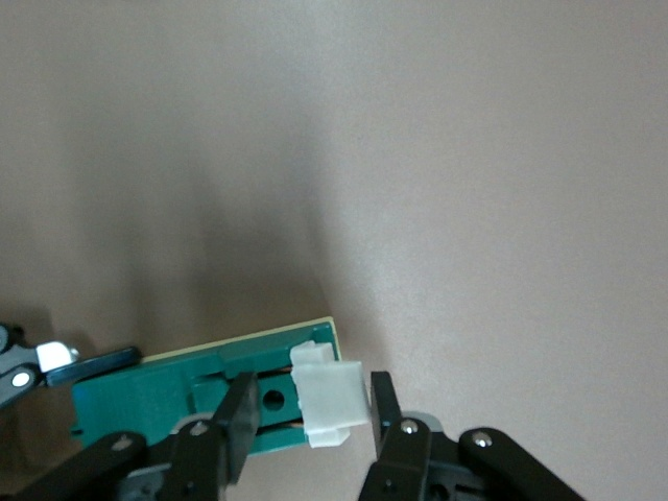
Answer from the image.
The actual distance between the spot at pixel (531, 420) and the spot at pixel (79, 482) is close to 0.21 metres.
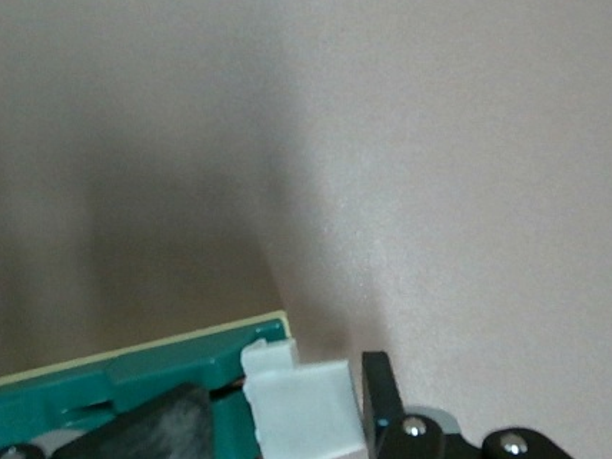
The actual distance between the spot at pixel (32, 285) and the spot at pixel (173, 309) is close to 0.05 metres.
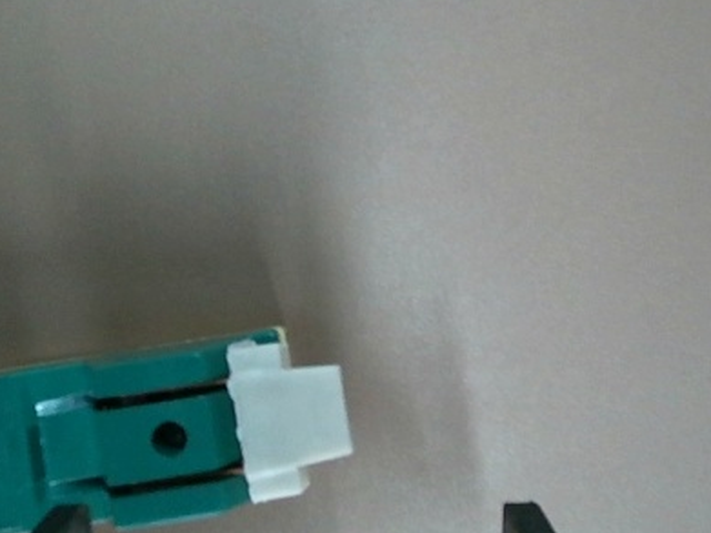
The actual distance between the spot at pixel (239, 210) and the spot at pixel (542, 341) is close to 0.11 metres.
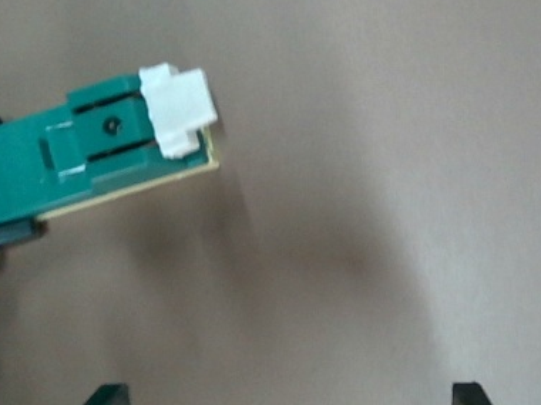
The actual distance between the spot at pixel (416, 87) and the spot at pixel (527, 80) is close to 0.05 metres.
